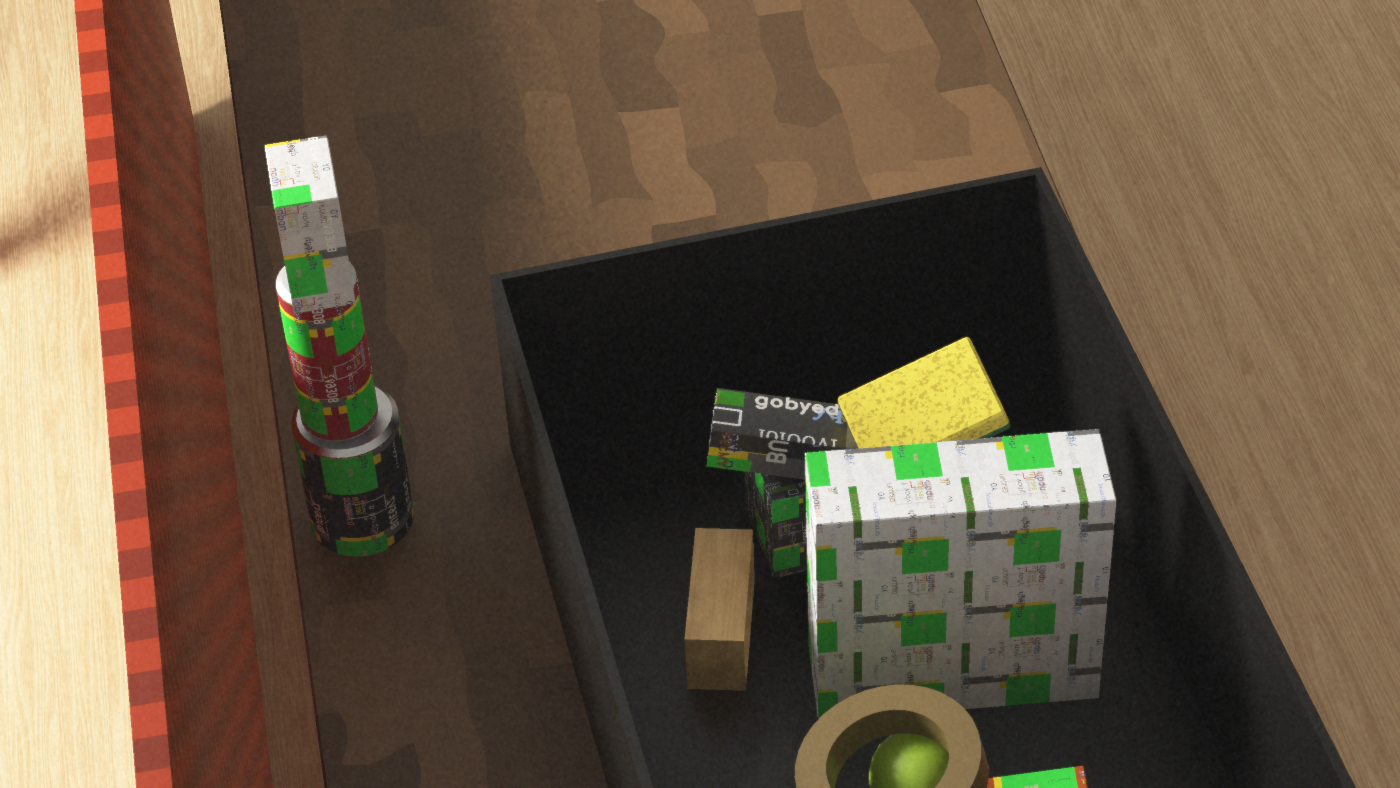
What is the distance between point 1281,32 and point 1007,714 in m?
1.66

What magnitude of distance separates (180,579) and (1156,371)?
1.36 metres

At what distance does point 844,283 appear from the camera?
216.1 cm

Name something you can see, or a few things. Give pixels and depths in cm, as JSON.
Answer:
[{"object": "can", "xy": [330, 366], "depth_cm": 200.0}, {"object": "box", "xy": [960, 568], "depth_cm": 190.6}]

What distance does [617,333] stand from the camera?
2140 millimetres

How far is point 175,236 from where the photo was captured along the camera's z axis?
264.9cm

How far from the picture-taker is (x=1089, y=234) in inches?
127.55

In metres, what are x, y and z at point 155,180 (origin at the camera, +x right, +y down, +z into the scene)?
(-0.450, -0.176, 2.487)

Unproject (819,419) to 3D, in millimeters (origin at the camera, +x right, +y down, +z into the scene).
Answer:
(80, 17, 2025)

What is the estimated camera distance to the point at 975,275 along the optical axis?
2188 mm

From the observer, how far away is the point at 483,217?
7.800 ft

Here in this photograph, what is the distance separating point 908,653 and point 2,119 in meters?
1.82

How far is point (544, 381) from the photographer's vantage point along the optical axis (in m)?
2.15

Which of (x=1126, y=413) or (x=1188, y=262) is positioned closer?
(x=1126, y=413)

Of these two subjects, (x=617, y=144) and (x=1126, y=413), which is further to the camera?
(x=617, y=144)

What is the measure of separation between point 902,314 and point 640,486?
23.0 centimetres

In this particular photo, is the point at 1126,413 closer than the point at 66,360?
Yes

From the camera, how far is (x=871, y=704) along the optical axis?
184.5 cm
